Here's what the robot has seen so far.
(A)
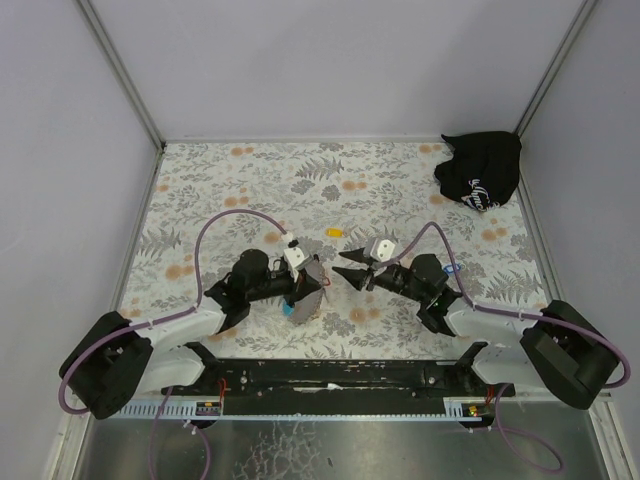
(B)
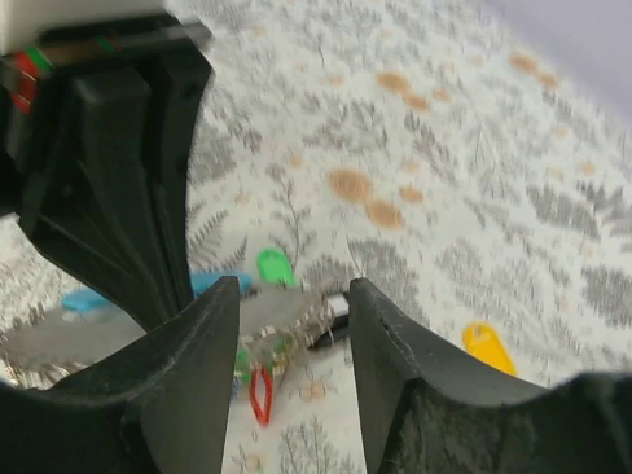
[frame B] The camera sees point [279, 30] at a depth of 58 cm.
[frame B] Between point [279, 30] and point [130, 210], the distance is 46 cm.
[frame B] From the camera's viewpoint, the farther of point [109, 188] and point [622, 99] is point [622, 99].
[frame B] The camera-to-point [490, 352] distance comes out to 34 cm.
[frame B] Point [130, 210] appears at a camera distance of 18 cm.
